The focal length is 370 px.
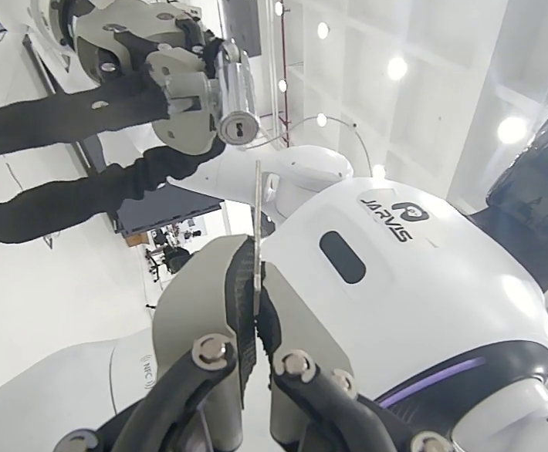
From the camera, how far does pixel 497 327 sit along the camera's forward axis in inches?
11.75

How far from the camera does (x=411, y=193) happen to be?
39.7 cm

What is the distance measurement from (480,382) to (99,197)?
331 millimetres

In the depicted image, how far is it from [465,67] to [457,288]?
484.8cm

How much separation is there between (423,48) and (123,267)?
4.393 meters

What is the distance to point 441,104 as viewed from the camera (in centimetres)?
478.3

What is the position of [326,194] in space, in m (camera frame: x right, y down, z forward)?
(0.057, -0.034, 0.420)

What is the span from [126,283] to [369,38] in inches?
179.74

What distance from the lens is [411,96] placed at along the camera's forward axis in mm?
5128

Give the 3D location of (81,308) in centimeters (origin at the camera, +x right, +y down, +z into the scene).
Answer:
(-130.6, 55.6, 239.2)

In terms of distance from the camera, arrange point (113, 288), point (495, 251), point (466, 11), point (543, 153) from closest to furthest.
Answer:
1. point (495, 251)
2. point (543, 153)
3. point (113, 288)
4. point (466, 11)

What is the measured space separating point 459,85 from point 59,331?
4710 millimetres

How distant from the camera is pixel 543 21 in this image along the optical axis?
3724mm

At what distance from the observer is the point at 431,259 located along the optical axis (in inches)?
12.61

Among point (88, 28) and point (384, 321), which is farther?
point (384, 321)

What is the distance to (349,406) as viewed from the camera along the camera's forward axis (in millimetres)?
75

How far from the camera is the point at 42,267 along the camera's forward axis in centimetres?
205.9

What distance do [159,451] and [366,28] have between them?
20.011 ft

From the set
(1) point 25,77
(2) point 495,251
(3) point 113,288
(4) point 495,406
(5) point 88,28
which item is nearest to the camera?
(5) point 88,28

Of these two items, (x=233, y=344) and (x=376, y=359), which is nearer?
(x=233, y=344)

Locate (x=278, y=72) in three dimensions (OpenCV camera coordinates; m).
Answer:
(0.074, -2.908, 7.371)

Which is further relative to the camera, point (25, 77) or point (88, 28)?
point (25, 77)

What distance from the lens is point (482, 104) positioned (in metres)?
4.285
